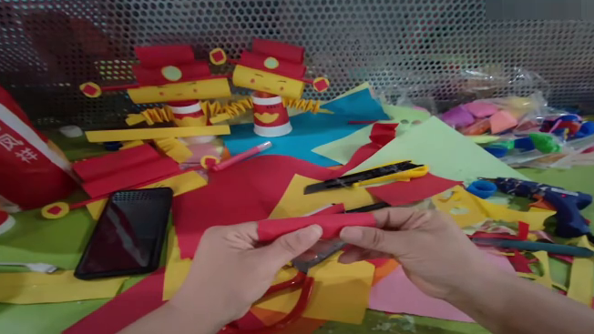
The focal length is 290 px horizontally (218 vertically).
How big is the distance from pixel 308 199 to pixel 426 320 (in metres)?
0.23

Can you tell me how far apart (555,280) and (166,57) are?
0.61 meters

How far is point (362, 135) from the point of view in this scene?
524mm

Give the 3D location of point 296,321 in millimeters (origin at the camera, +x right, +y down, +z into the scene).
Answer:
(0, 168, 203)

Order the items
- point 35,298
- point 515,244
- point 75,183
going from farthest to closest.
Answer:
point 75,183
point 515,244
point 35,298

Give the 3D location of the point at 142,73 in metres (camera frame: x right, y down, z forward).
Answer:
(-0.220, -0.168, 0.489)

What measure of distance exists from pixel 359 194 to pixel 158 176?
0.923 ft

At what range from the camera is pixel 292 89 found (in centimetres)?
50.4

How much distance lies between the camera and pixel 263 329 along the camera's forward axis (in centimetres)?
19.8

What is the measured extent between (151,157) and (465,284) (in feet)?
1.42

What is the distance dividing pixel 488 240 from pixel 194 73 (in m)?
0.51

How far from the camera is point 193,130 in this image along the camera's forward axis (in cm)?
52.6

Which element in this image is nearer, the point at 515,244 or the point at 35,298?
the point at 35,298

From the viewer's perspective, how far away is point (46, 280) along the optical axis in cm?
25.8

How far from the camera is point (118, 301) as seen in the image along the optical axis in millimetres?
233

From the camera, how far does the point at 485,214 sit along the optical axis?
0.30 meters

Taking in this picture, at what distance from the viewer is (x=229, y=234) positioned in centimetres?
17.3

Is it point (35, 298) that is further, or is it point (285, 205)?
point (285, 205)

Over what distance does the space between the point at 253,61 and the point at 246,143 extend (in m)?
0.15

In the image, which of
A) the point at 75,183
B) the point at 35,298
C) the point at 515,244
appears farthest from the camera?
the point at 75,183

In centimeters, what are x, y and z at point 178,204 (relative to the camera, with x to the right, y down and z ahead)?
(-15.5, 6.4, 37.8)

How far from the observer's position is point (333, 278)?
247mm
